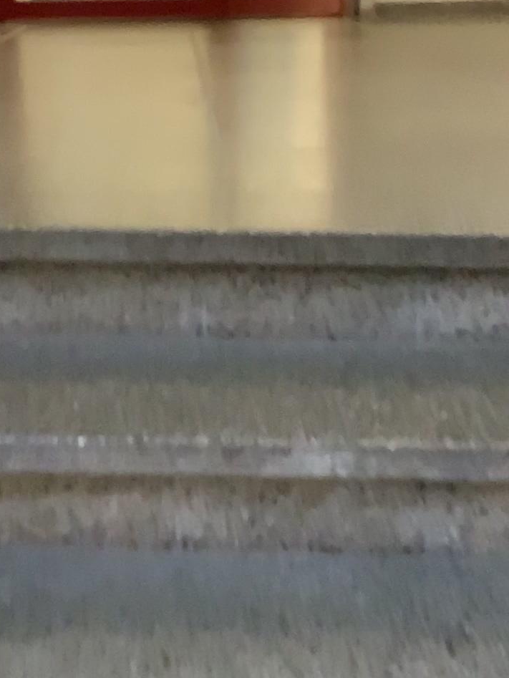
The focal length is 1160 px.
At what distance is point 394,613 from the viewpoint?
1305 millimetres

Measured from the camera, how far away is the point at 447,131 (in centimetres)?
221

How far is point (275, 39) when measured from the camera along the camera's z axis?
4.09 m

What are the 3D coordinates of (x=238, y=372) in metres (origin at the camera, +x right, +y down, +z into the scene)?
(-0.02, 0.04, 1.53)

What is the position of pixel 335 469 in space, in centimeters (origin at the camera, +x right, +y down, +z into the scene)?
(9, 15, 135)

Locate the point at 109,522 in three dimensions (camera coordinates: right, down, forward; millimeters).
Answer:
(-177, 225, 1461)

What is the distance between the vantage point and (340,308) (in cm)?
165

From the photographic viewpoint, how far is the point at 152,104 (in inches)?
103

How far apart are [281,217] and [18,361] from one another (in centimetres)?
41

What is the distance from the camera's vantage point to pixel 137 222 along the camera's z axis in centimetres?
159

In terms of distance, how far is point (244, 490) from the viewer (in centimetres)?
143

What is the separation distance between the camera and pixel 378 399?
1.45m

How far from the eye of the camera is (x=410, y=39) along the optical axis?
4.02 m
